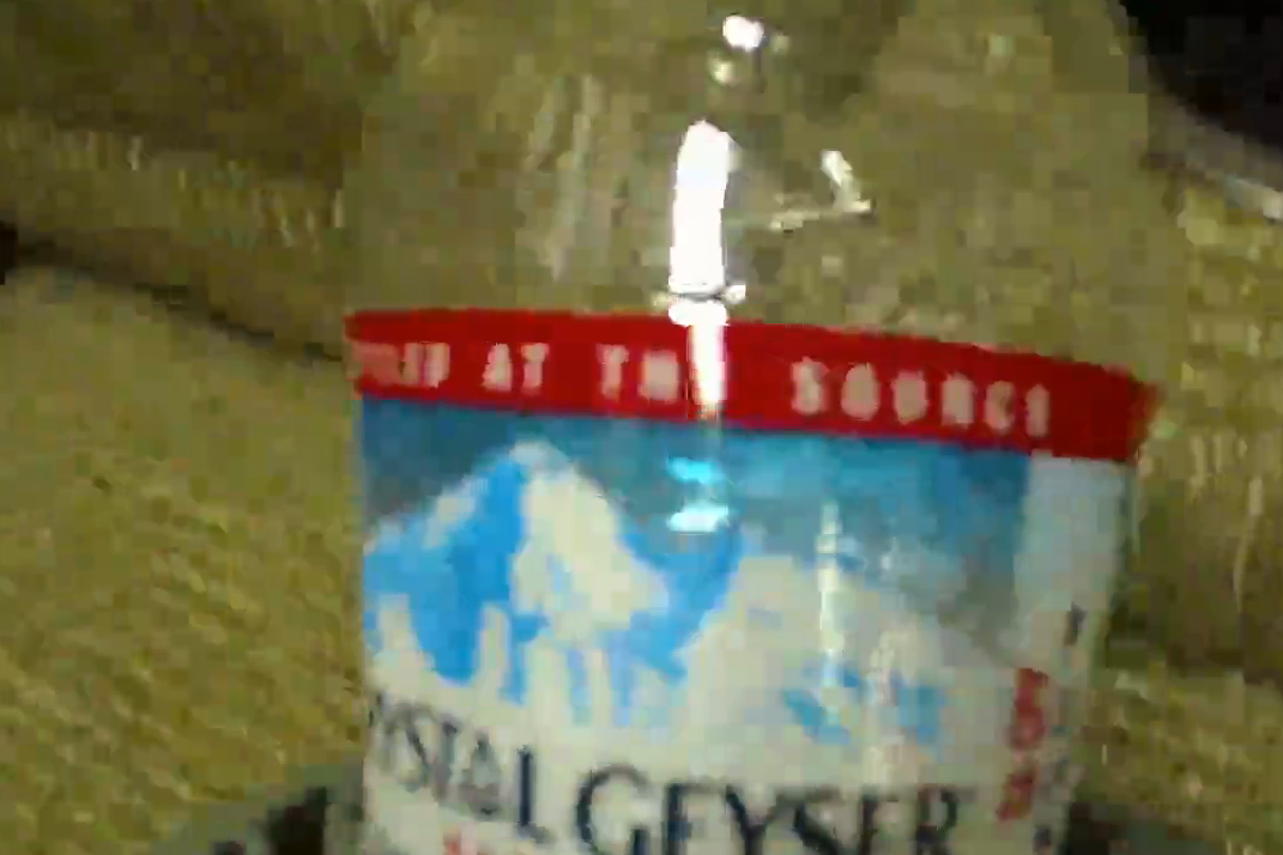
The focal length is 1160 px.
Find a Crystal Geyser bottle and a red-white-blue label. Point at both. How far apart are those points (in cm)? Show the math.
Crystal Geyser bottle: at (755, 202), depth ~ 7.7 cm
Red-white-blue label: at (733, 607), depth ~ 7.0 cm
Gap across the image ~ 2.6 cm
Depth gap = 7.7 - 7.0 = 0.7 cm
Total distance = sqrt(gap across the image**2 + depth gap**2) = sqrt(2.6**2 + 0.7**2) = 2.7 cm
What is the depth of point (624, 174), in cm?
7.9
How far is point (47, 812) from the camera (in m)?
0.234
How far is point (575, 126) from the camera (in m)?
0.081
